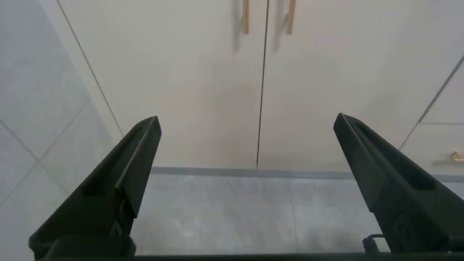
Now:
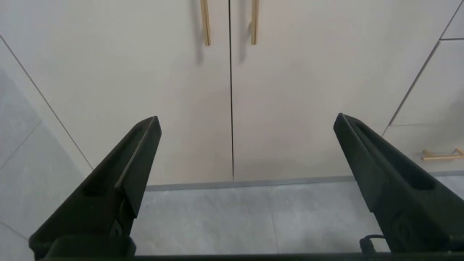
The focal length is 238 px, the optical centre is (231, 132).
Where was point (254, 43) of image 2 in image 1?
[289, 32]
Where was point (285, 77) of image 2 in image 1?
[315, 68]
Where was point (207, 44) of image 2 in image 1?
[245, 32]
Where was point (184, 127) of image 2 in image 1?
[215, 112]
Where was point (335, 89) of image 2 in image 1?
[364, 82]
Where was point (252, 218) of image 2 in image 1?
[272, 207]
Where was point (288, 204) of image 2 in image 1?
[308, 196]
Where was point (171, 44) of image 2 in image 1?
[212, 31]
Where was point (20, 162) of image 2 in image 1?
[72, 132]
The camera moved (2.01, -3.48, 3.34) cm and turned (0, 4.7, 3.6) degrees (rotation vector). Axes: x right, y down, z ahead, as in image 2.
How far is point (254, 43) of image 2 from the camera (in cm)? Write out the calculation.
Same point in image 1: (289, 32)
Lens distortion: small
With the camera's turn undone = (289, 32) rotated by (0, -4.7, -3.6) degrees = (262, 31)
Disparity in y = 31 - 43 = -12 px
Pixels from centre = 31 - 132 = -101 px
Depth = (focal length · move down - pixels from centre · move ahead) / disparity = (238 · (-3.48) - (-101) · 3.34) / (-12) = (-828.24 - (-337.34)) / (-12) = -490.9 / (-12) = 40.9 cm
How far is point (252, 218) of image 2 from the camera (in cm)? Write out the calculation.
Same point in image 1: (272, 207)
Lens distortion: small
With the camera's turn undone = (272, 207) rotated by (0, -4.7, -3.6) degrees = (257, 204)
Disparity in y = 204 - 218 = -14 px
Pixels from centre = 204 - 132 = 72 px
Depth = (focal length · move down - pixels from centre · move ahead) / disparity = (238 · (-3.48) - 72 · 3.34) / (-14) = (-828.24 - 240.48) / (-14) = -1068.72 / (-14) = 76.3 cm
